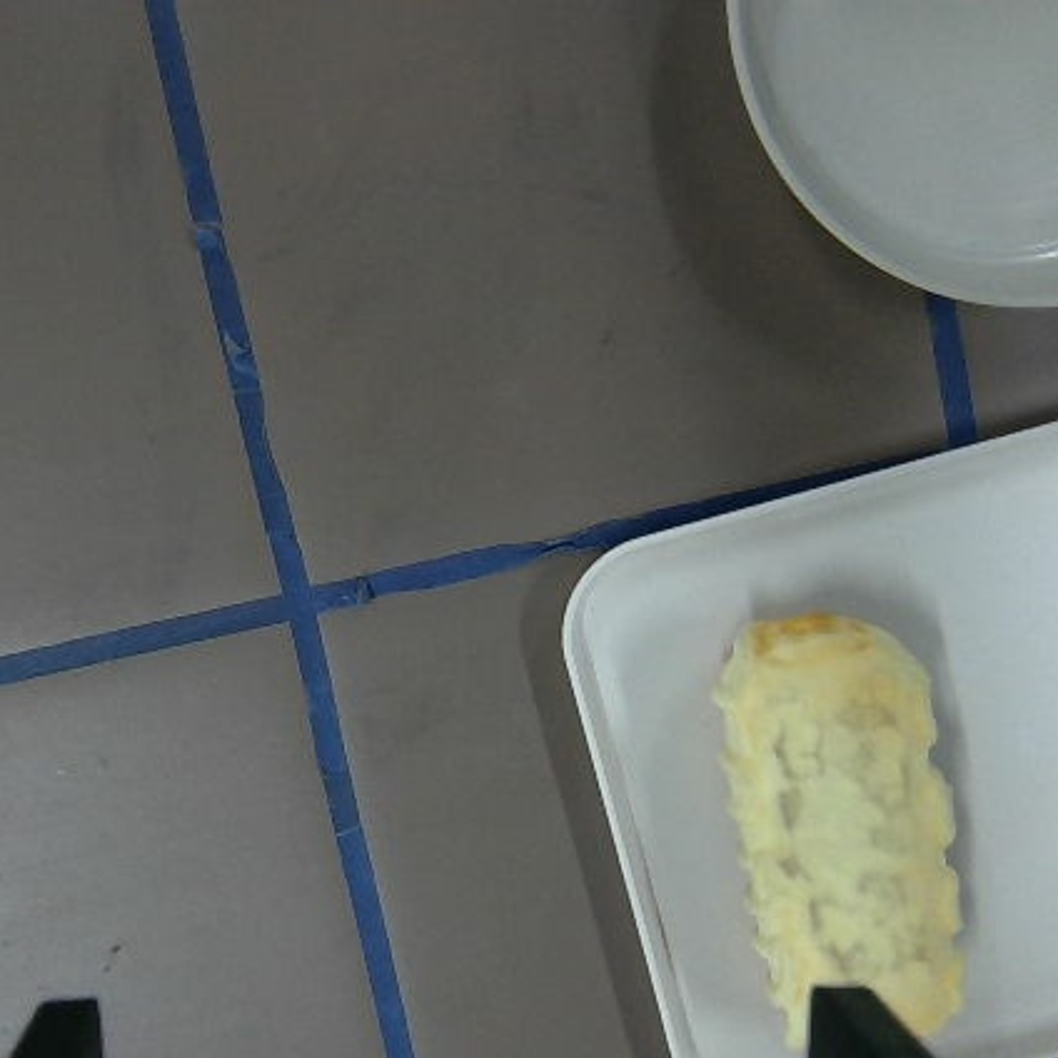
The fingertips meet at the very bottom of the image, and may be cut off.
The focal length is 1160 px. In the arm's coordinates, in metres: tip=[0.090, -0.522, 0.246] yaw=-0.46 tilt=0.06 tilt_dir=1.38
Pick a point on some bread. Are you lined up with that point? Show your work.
Bread: at (837, 787)
Going straight down, the gripper lands at: (410, 724)
Gap right in the picture ≈ 0.136 m
Gap up in the picture ≈ -0.015 m
Picture right, in the arm's axes = (cos(yaw), sin(yaw)) = (cos(-0.46), sin(-0.46)) = (0.896, -0.444)
Picture up, in the arm's axes = (-sin(yaw), cos(yaw)) = (0.444, 0.896)
Move = gap right × picture right + gap up × picture up = 0.136 × (0.896, -0.444) + (-0.015) × (0.444, 0.896) = (0.115, -0.074) m
Target = tip + move = (0.090, -0.522) + (0.115, -0.074) = (0.205, -0.596) m
Length of the move = √(0.115² + (-0.074)²) = 0.137 m
Lined up (within 0.02 m)? 0.137 ≥ 0.02, so no
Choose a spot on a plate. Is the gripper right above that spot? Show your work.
Plate: at (1001, 555)
Going straight down, the gripper lands at: (410, 724)
Gap right in the picture ≈ 0.207 m
Gap up in the picture ≈ 0.057 m
Picture right, in the arm's axes = (cos(yaw), sin(yaw)) = (cos(-0.46), sin(-0.46)) = (0.896, -0.444)
Picture up, in the arm's axes = (-sin(yaw), cos(yaw)) = (0.444, 0.896)
Move = gap right × picture right + gap up × picture up = 0.207 × (0.896, -0.444) + 0.057 × (0.444, 0.896) = (0.211, -0.041) m
Target = tip + move = (0.090, -0.522) + (0.211, -0.041) = (0.301, -0.563) m
Length of the move = √(0.211² + (-0.041)²) = 0.215 m
Lined up (within 0.02 m)? 0.215 ≥ 0.02, so no
